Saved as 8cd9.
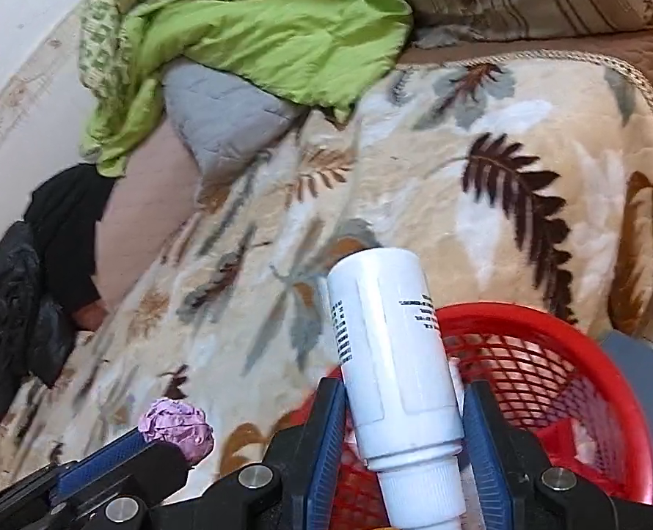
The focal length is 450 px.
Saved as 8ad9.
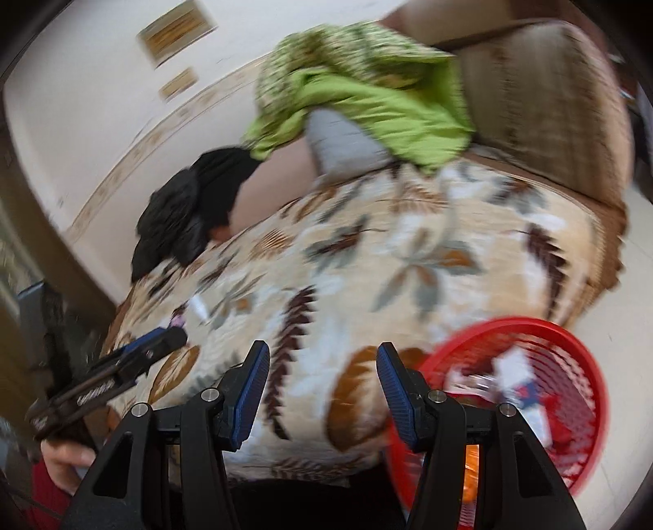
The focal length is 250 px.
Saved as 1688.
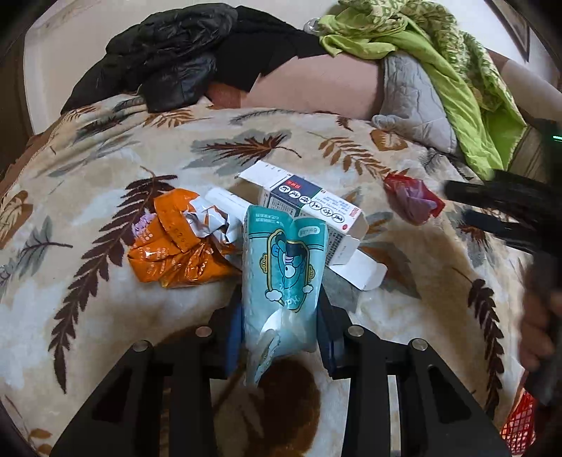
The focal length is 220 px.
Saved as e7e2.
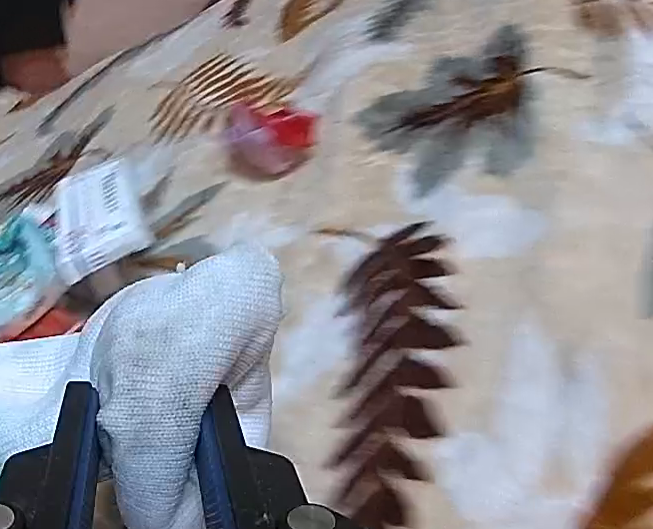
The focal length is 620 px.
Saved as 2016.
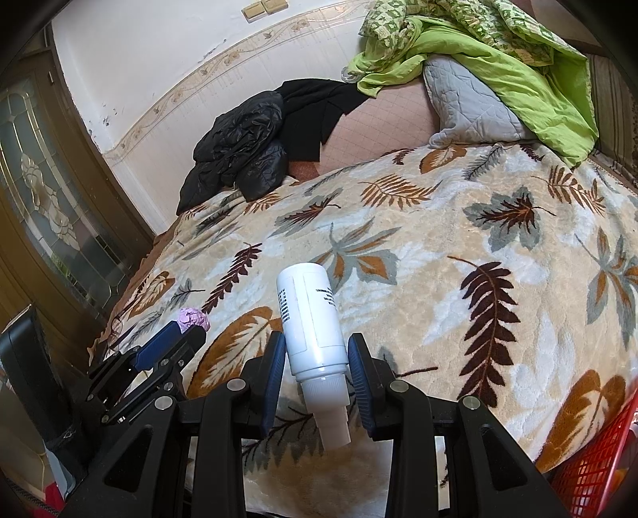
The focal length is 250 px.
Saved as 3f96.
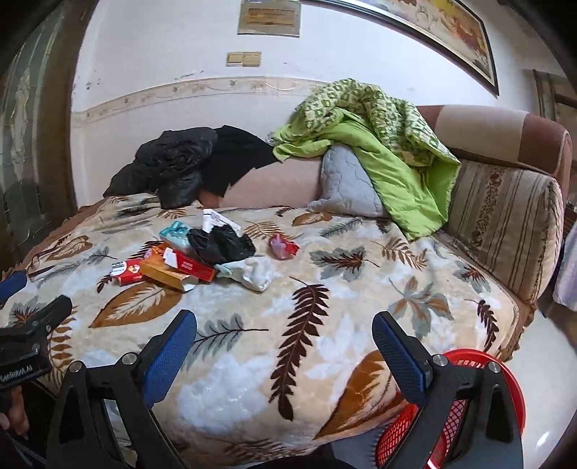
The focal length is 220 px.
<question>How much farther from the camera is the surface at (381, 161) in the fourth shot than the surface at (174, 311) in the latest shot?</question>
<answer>73 mm</answer>
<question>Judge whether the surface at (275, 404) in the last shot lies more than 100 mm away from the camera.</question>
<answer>Yes</answer>
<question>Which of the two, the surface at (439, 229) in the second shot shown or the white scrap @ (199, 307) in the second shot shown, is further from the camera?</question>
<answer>The white scrap @ (199, 307) in the second shot shown</answer>
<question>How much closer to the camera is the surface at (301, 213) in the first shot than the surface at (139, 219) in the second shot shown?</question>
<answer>413 mm</answer>
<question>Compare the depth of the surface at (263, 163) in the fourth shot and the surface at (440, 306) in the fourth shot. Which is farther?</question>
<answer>The surface at (263, 163) in the fourth shot</answer>
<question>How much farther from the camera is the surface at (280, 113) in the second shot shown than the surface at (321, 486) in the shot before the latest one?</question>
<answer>579 mm</answer>
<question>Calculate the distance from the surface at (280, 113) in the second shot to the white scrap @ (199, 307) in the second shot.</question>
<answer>682 mm</answer>
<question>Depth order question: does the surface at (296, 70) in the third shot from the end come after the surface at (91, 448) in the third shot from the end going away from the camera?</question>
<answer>Yes</answer>
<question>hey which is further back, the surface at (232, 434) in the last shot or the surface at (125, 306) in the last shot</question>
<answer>The surface at (125, 306) in the last shot</answer>
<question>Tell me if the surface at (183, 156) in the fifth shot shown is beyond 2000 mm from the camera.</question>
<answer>No</answer>
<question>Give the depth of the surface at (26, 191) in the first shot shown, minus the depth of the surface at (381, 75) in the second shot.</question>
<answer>484 mm</answer>
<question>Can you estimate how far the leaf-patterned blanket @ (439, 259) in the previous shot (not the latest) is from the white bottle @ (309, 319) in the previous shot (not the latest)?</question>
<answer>204 mm</answer>
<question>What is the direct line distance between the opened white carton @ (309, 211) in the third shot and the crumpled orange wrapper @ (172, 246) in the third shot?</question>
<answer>97 mm</answer>
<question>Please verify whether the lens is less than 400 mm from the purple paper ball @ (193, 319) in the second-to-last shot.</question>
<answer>Yes</answer>
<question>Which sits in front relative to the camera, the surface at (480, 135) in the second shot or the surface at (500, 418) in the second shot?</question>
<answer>The surface at (500, 418) in the second shot</answer>
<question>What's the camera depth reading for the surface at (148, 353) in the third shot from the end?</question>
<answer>118 mm</answer>
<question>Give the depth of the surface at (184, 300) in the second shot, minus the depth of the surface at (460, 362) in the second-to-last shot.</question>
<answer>436 mm</answer>
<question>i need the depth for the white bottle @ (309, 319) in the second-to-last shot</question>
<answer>116 mm</answer>
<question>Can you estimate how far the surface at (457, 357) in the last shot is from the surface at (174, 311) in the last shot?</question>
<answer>413 mm</answer>
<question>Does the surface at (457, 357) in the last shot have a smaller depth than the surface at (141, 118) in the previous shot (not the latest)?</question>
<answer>Yes</answer>
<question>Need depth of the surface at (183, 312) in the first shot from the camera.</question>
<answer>534 mm</answer>
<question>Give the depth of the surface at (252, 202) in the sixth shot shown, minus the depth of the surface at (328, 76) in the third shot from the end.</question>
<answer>386 mm</answer>
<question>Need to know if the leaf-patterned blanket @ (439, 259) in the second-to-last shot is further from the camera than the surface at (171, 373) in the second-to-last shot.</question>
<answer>Yes</answer>
